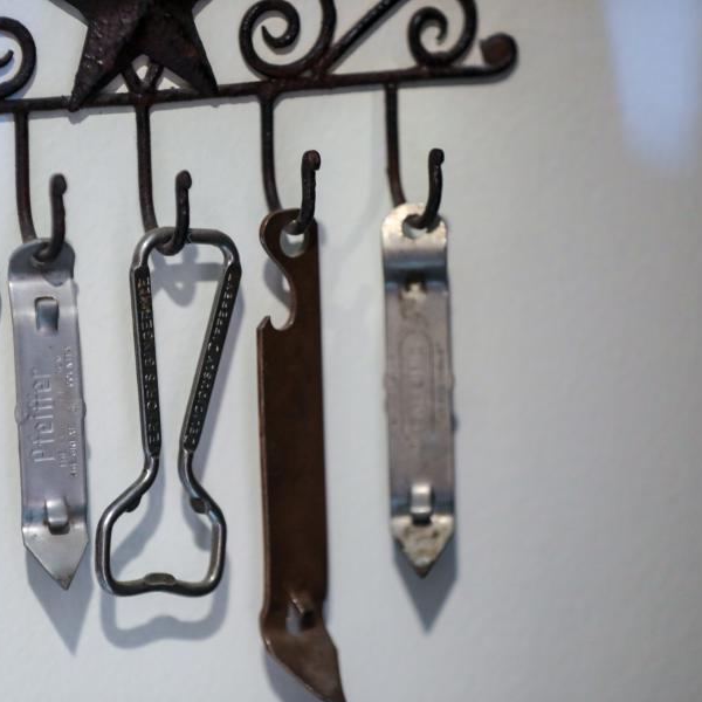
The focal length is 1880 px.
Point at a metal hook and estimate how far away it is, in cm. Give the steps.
Location: (394, 170)
Edges: (384, 87), (432, 231)
Apparent size = √((432 − 384)² + (231 − 87)²) = 152 px
True size ≈ 4.4 cm
Distance = focal length × true size / apparent size = 1880 × 4.4 / 152 = 54.4 cm
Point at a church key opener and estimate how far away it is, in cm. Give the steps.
Location: (294, 474)
Edges: (287, 211), (308, 688)
Apparent size = √((308 − 287)² + (688 − 211)²) = 477 px
True size ≈ 13.8 cm
Distance = focal length × true size / apparent size = 1880 × 13.8 / 477 = 54.4 cm
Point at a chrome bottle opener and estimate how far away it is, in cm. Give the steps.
Location: (418, 386)
Edges: (414, 207), (425, 576)
Apparent size = √((425 − 414)² + (576 − 207)²) = 369 px
True size ≈ 10.7 cm
Distance = focal length × true size / apparent size = 1880 × 10.7 / 369 = 54.5 cm
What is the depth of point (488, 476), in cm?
55.5
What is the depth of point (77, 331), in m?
0.543
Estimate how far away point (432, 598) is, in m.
0.556
